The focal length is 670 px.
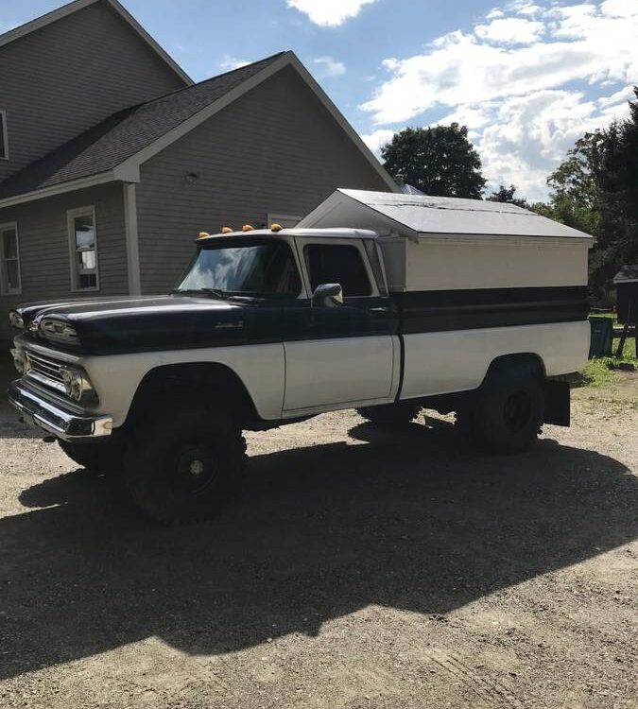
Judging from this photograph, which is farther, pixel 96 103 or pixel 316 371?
pixel 96 103

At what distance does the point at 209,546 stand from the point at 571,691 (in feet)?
7.80

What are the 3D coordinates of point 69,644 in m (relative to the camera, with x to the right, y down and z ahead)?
(-1.20, 1.39, 3.21)

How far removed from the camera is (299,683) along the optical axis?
2887 mm

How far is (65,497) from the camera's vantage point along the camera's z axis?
5422mm

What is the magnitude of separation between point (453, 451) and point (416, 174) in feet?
199

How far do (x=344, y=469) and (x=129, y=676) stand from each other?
3.46 m

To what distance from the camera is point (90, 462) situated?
5824mm

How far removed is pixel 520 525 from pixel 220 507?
7.02 feet

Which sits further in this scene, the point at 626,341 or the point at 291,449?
the point at 626,341

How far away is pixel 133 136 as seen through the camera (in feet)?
45.3

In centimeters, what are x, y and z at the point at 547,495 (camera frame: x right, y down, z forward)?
(184, 114, 537)

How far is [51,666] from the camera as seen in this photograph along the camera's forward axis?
3.02 metres

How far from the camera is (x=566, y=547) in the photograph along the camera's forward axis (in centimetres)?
433

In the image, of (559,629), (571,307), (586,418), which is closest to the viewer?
(559,629)

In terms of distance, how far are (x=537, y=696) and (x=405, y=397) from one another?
3036 millimetres

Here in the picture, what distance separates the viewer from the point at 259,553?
14.0 ft

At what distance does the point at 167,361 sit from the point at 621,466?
4322 mm

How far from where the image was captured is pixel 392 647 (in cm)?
316

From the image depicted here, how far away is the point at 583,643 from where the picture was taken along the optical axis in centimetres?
319

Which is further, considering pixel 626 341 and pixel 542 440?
pixel 626 341

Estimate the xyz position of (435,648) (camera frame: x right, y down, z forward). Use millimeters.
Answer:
(549, 1390, 3145)

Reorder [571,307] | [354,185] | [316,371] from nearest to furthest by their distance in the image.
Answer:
[316,371]
[571,307]
[354,185]
